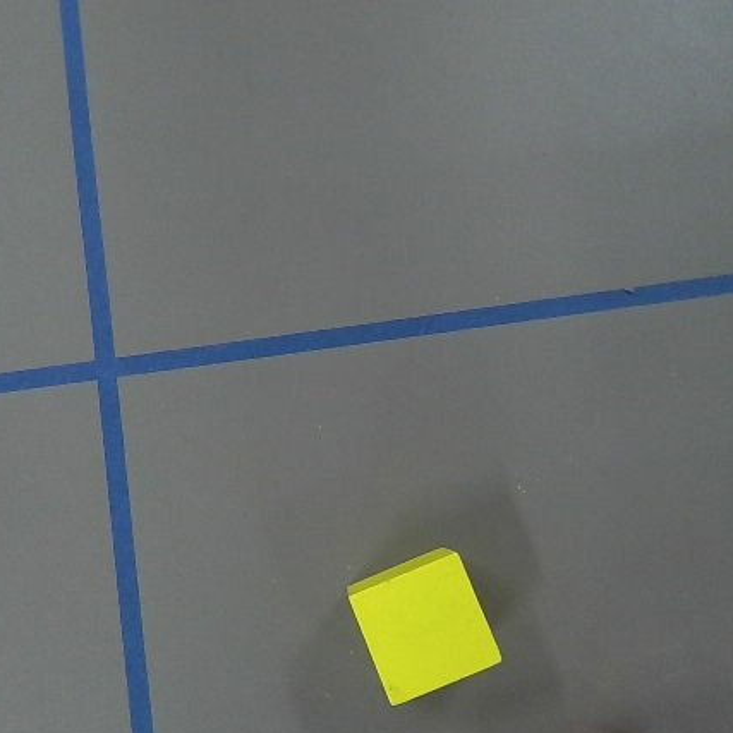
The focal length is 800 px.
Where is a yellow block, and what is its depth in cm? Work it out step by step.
Location: (417, 610)
Edges: (368, 646), (478, 601)
Apparent size = √((478 - 368)² + (646 - 601)²) = 119 px
Actual size ≈ 5.0 cm
Distance = focal length · actual size / apparent size = 800 · 5.0 / 119 = 33.6 cm
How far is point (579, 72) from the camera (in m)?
0.417
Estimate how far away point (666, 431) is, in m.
0.395
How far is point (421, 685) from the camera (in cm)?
33.3
